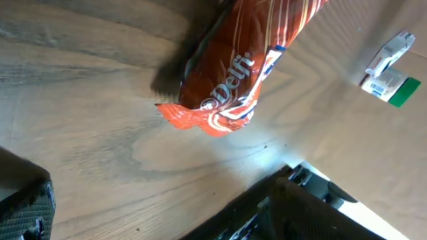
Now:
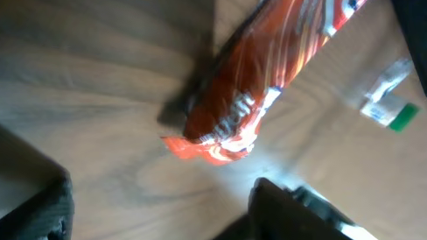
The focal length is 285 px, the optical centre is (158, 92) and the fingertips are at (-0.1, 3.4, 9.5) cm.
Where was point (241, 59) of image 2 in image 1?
[239, 17]
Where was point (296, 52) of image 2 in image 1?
[298, 7]
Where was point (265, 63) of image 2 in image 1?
[265, 21]
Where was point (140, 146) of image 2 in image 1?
[134, 115]
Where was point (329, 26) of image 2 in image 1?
out of view
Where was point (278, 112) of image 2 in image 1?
[278, 85]
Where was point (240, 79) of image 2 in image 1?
[238, 39]
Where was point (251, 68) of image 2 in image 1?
[250, 27]
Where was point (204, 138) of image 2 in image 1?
[201, 104]
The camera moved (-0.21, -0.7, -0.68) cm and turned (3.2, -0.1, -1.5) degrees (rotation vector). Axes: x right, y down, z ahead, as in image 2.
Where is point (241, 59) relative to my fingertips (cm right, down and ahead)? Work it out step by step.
Same point in image 1: (239, 17)
Lens distortion: small
With the camera's turn undone = (239, 17) rotated by (-3.2, 0.1, 1.5) degrees = (240, 36)
Parallax in y = 36 - 59 = -23 px
Pixels from centre = 36 - 92 = -56 px
Depth = (focal length * move down - pixels from centre * move ahead) / parallax = (285 * (-0.7) - (-56) * (-0.68)) / (-23) = (-199.5 - 38.08) / (-23) = -237.58 / (-23) = 10.3 cm
Right of the camera = (x - centre x) * depth / focal length = (241 - 158) * 10.3 / 285 = 3.0 cm
Down from the camera = (y - centre y) * depth / focal length = (59 - 92) * 10.3 / 285 = -1.2 cm
From the fingertips = (right, down, depth) - fingertips = (3.0, -1.2, 10.3) - (-0.1, 3.4, 9.5) = (3.1, -4.6, 0.8) cm
Between the fingers? no
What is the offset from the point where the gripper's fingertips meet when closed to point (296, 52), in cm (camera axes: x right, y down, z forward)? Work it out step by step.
Same point in image 1: (298, 7)
Lens distortion: small
With the camera's turn undone = (298, 7) rotated by (-3.2, 0.1, 1.5) degrees = (299, 28)
Parallax in y = 28 - 52 = -24 px
Pixels from centre = 28 - 92 = -64 px
Depth = (focal length * move down - pixels from centre * move ahead) / parallax = (285 * (-0.7) - (-64) * (-0.68)) / (-24) = (-199.5 - 43.52) / (-24) = -243.02 / (-24) = 10.1 cm
Right of the camera = (x - centre x) * depth / focal length = (296 - 158) * 10.1 / 285 = 4.9 cm
Down from the camera = (y - centre y) * depth / focal length = (52 - 92) * 10.1 / 285 = -1.4 cm
From the fingertips = (right, down, depth) - fingertips = (4.9, -1.4, 10.1) - (-0.1, 3.4, 9.5) = (5.0, -4.8, 0.6) cm
Between the fingers? no
